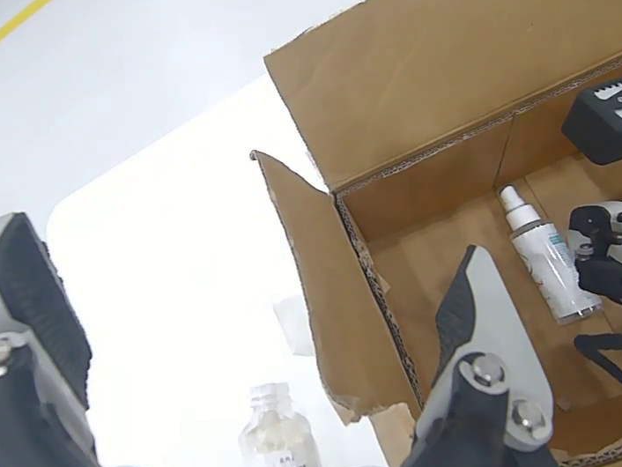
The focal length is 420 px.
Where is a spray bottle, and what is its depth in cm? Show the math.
Pixel: (541, 254)
Endpoints: (503, 187), (582, 316)
Size in the image = sqrt((582 - 503)^2 + (316 - 187)^2) = 151 px
Real size: about 13.8 cm
Depth = focal length * real size / size in the image = 420 * 13.8 / 151 = 38.4 cm
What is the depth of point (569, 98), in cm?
31.7
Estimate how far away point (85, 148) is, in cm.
162.8
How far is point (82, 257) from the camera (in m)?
0.644
